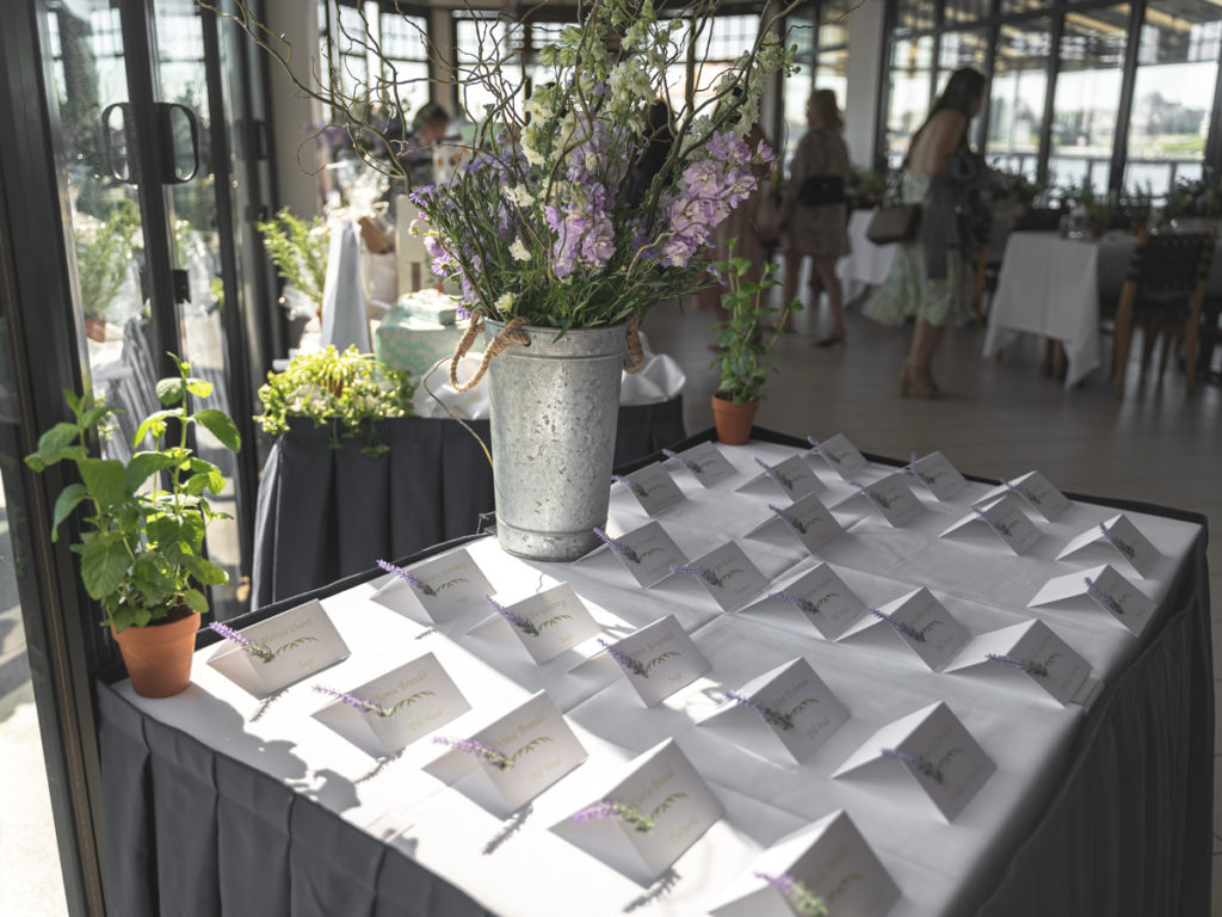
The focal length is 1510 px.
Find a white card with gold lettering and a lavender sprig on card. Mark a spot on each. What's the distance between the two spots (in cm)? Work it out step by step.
White card with gold lettering: at (646, 814), depth ≈ 100.7 cm
Lavender sprig on card: at (477, 751), depth ≈ 104.6 cm
Difference across the image ≈ 12.0 cm
Depth difference = 104.6 - 100.7 = 3.9 cm
Total distance = √(difference across the image² + depth difference²) = √(12.0² + 3.9²) = 12.6 cm
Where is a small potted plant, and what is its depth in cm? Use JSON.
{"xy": [146, 525], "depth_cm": 114.3}
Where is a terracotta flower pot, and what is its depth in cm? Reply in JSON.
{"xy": [159, 656], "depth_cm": 115.2}
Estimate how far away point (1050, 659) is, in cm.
121.5
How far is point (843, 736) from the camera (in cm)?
113.7
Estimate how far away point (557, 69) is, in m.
1.29
